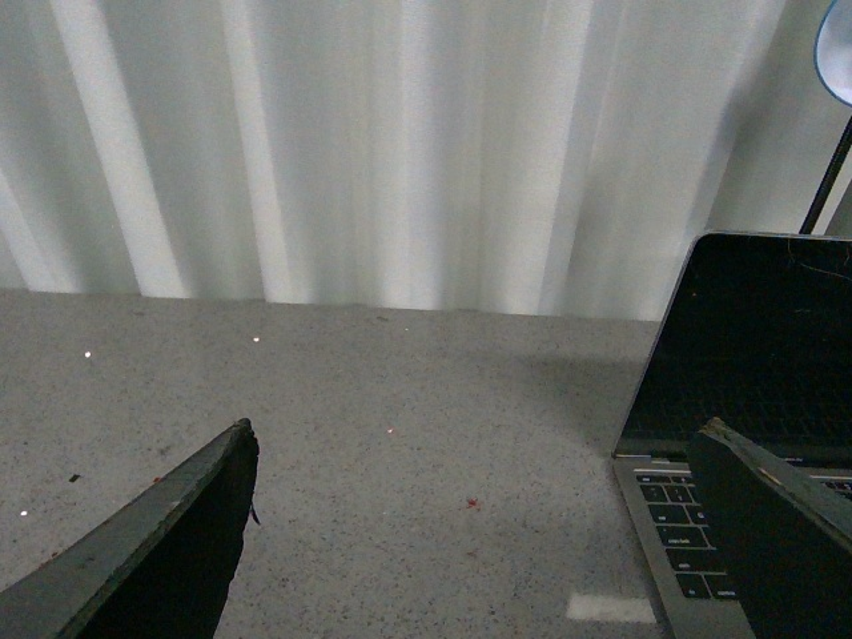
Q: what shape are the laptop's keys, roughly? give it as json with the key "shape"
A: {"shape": "rectangular"}
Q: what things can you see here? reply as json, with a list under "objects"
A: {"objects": ["laptop", "white curtain", "grey speckled surface", "dark gripper fingers", "thin black pole", "round pale object with a blue rim"]}
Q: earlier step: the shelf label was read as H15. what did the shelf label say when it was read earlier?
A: the shelf label said H15.
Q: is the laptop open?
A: yes, the laptop is open.
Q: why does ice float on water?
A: ice floats because it's less dense than liquid water.
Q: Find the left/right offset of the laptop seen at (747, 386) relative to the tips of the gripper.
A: right by 23 cm
